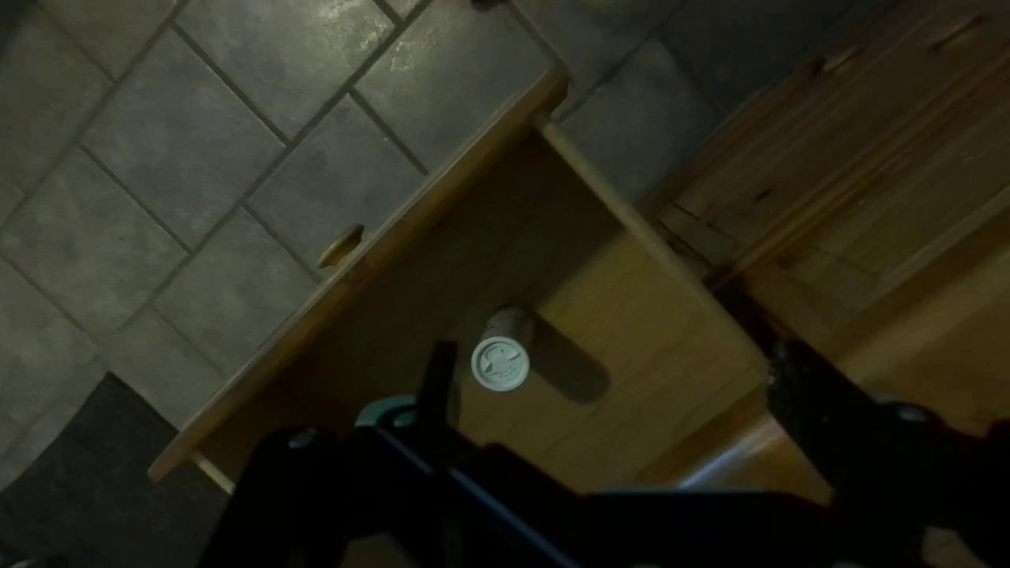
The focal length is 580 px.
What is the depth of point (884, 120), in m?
0.534
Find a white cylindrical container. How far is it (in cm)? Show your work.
Position in the image: (499, 361)
Edge pixels: (476, 345), (527, 351)
Apparent size = sqrt((527 - 476)^2 + (351 - 345)^2) = 51 px
Physical size: about 3.4 cm
Depth = focal length * physical size / apparent size = 580 * 3.4 / 51 = 38.7 cm
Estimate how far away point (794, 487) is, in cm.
23.7
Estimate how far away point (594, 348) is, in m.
0.491
